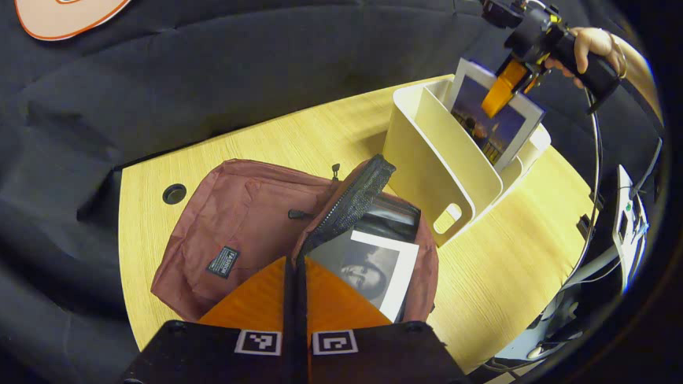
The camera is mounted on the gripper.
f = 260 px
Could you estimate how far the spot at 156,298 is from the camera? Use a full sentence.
The spot at 156,298 appears at a camera distance of 32.6 cm.
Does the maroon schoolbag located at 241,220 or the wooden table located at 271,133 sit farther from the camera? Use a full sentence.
Of the maroon schoolbag located at 241,220 and the wooden table located at 271,133, the one farther from the camera is the wooden table.
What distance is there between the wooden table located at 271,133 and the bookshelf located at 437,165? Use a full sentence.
A straight line from the wooden table located at 271,133 to the bookshelf located at 437,165 would be 40.6 cm long.
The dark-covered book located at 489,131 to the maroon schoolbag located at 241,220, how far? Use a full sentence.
The distance from the dark-covered book located at 489,131 to the maroon schoolbag located at 241,220 is 43.4 cm.
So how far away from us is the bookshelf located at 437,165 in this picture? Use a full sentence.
The z-distance from the camera to the bookshelf located at 437,165 is 35.7 cm.
